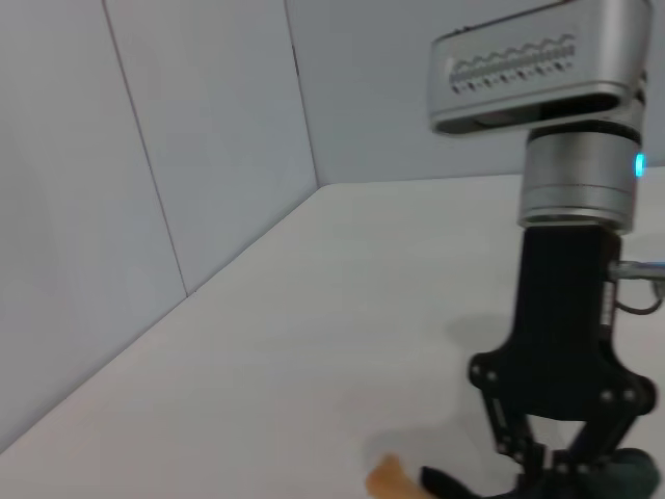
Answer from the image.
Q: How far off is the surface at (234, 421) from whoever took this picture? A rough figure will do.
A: Estimated at 49 centimetres.
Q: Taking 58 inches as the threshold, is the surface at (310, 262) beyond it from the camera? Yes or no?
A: No.
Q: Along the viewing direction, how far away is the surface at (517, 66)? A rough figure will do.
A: The depth is 26 centimetres.
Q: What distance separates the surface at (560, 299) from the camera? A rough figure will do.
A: About 31 centimetres from the camera.
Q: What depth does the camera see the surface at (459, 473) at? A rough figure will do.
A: The surface at (459, 473) sits about 40 centimetres away.
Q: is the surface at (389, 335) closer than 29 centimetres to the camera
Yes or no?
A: No.
